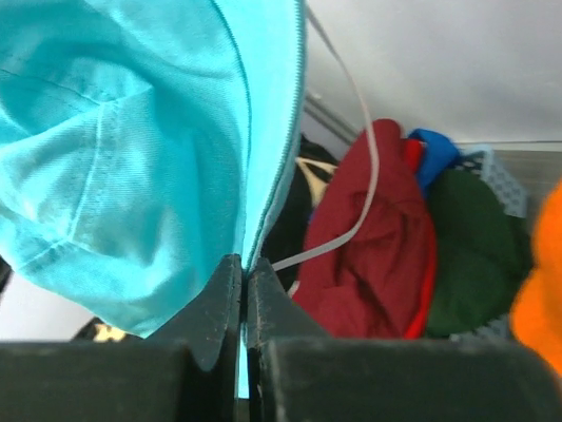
Next: the spot at pixel (369, 193) or the spot at pixel (10, 108), which is closer to the camera?
Answer:
Closer: the spot at pixel (10, 108)
How much distance separates the camera from the spot at pixel (331, 194)?
Answer:
0.537 m, roughly.
How big is the depth gap between the spot at pixel (544, 103) and the spot at pixel (21, 131)?
Answer:
Roughly 0.342 m.
Tell me the distance from the camera to the spot at pixel (118, 242).
Answer:
I'd say 0.163 m.
From the viewpoint of this shot, is the spot at pixel (226, 162) under 0.3 m away?
Answer:
yes
